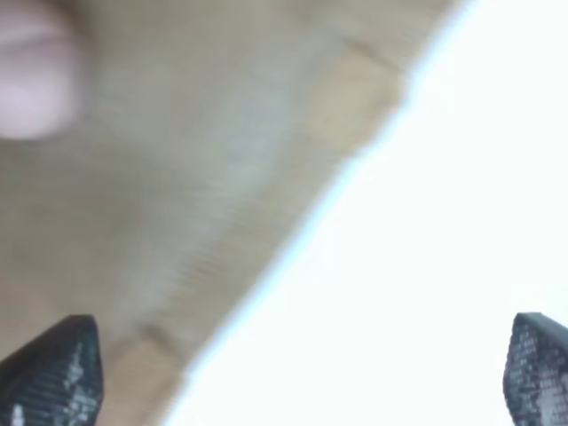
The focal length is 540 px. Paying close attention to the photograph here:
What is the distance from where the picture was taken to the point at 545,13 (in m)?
0.26

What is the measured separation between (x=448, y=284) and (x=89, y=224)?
0.19 meters

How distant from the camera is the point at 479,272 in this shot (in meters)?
0.27

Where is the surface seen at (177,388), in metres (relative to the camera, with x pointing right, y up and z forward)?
(-0.058, -0.094, 0.294)

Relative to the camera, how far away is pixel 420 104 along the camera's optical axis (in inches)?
10.70

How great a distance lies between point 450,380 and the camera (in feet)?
0.91

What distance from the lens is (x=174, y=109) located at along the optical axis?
0.28 meters

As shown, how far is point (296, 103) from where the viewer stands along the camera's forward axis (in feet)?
0.90

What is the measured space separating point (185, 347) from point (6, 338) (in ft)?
0.32

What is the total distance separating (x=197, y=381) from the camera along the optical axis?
0.961 feet

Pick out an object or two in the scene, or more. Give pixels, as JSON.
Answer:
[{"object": "pink peach", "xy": [31, 70]}]

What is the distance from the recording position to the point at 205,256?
0.29 m

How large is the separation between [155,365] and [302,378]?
79 millimetres

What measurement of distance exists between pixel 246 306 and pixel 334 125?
0.11 m

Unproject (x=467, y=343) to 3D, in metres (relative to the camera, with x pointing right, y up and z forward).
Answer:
(0.092, -0.066, 0.276)
